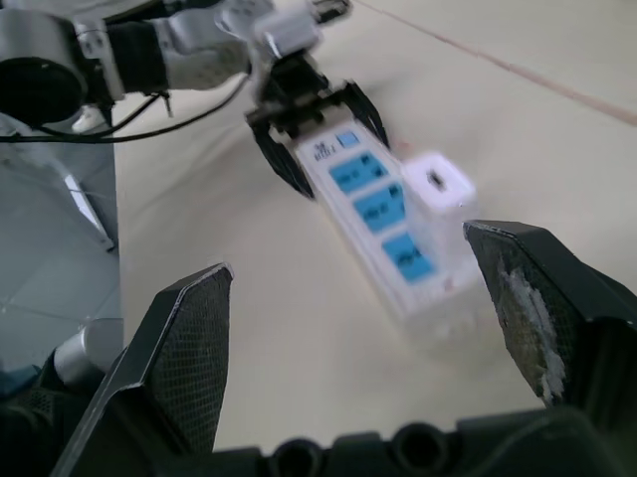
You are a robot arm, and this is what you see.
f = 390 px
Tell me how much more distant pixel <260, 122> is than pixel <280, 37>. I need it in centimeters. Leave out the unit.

7.3

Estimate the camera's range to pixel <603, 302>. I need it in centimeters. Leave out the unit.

5.9

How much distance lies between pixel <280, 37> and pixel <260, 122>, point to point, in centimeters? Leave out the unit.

8.4

